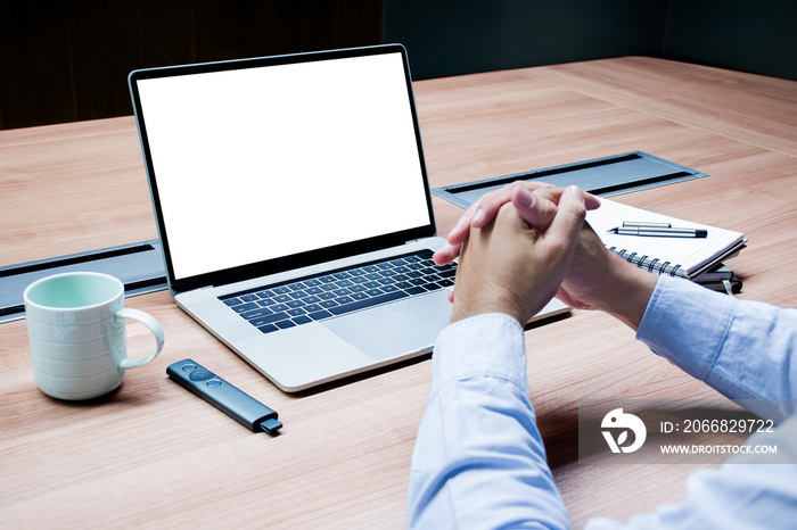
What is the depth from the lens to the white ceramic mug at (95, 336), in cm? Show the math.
Edges: (28, 337), (164, 337)
Real span across the view ≈ 13.9 cm
Span in the image = 164 - 28 = 136 px
Focal length ≈ 770 px
Depth = focal length × real span / span in the image = 770 × 13.9 / 136 = 78.7 cm
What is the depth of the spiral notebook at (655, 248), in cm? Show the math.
Edges: (586, 214), (734, 251)
Real span across the view ≈ 21.9 cm
Span in the image = √((734 - 586)² + (251 - 214)²) = 153 px
Depth = focal length × real span / span in the image = 770 × 21.9 / 153 = 110.2 cm
